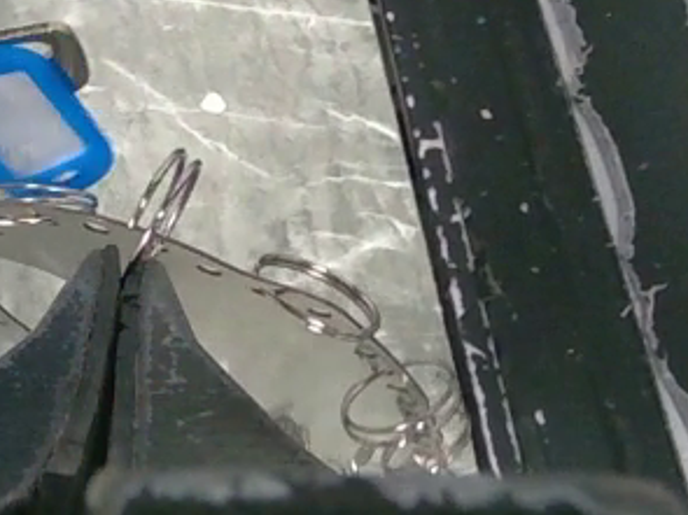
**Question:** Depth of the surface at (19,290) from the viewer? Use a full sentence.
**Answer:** Looking through the camera, the surface at (19,290) is about 39.9 cm away.

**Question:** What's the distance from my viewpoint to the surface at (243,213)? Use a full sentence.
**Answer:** The surface at (243,213) is at a depth of 40.5 cm.

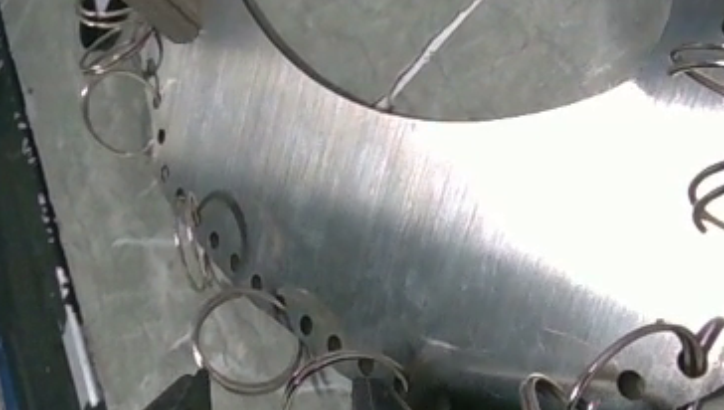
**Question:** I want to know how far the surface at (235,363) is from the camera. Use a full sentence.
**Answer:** The camera is separated from the surface at (235,363) by 19.7 cm.

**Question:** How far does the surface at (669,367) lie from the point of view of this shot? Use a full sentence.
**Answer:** Looking through the camera, the surface at (669,367) is about 11.8 cm away.

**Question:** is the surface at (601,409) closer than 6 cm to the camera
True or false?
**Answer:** false

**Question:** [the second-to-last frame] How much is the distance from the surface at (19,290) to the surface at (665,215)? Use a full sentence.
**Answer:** A string stretched from the surface at (19,290) to the surface at (665,215) would measure 24.8 cm.

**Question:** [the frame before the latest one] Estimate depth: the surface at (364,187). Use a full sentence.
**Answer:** By my estimate, the surface at (364,187) is 40.5 cm from the camera.

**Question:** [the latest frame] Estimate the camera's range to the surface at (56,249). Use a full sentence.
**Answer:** The camera depth at the surface at (56,249) is 27.3 cm.

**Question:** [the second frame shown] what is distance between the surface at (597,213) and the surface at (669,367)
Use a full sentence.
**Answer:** The surface at (597,213) and the surface at (669,367) are 2.4 cm apart.

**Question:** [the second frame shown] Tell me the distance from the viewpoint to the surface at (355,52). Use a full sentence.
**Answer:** By my estimate, the surface at (355,52) is 17.0 cm from the camera.

